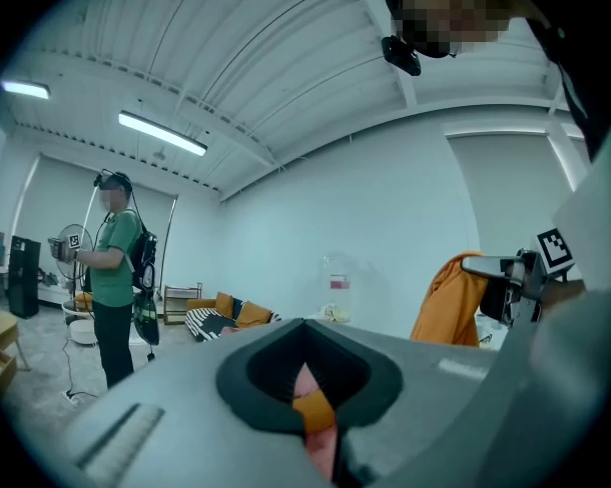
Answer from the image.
> Using depth, how far is the point at (196, 235) from the point at (293, 254)?
About 2.37m.
> Of the point at (410, 227) and the point at (282, 265), which lies nearer to the camera?
The point at (410, 227).
> Which one is more distant from the lens: the point at (218, 284) or the point at (253, 152)?
The point at (218, 284).
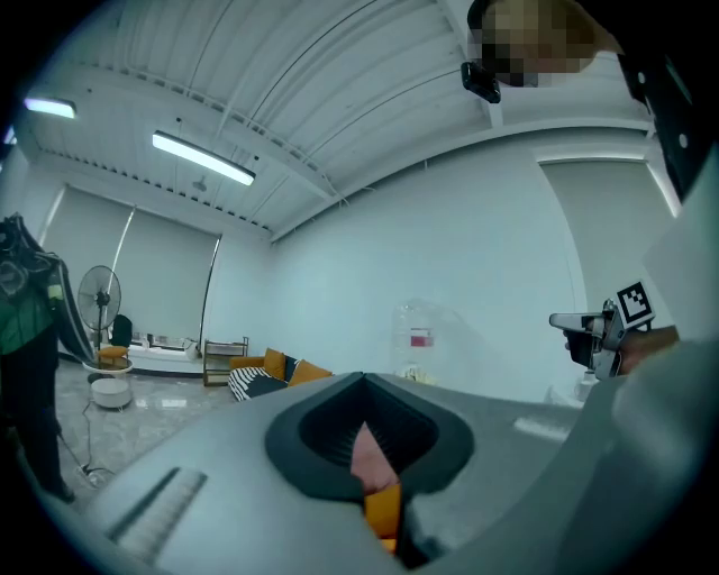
> Using depth, how far is the point at (388, 261) from the point at (445, 320)?
About 0.69m.
> Of the point at (418, 227) and the point at (445, 320), which lies nearer to the camera?
The point at (445, 320).
